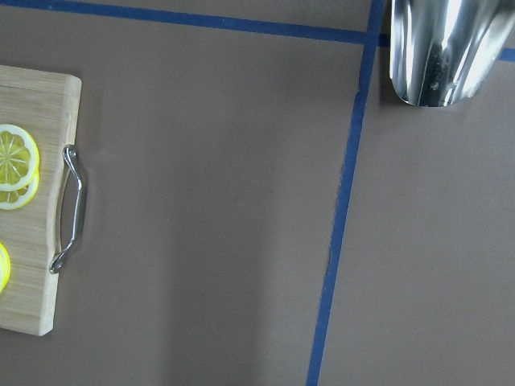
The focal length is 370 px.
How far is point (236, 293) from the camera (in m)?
0.338
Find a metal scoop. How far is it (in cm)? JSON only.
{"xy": [442, 48], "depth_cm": 29.0}
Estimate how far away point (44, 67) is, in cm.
34.3
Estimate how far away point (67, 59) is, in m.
0.340
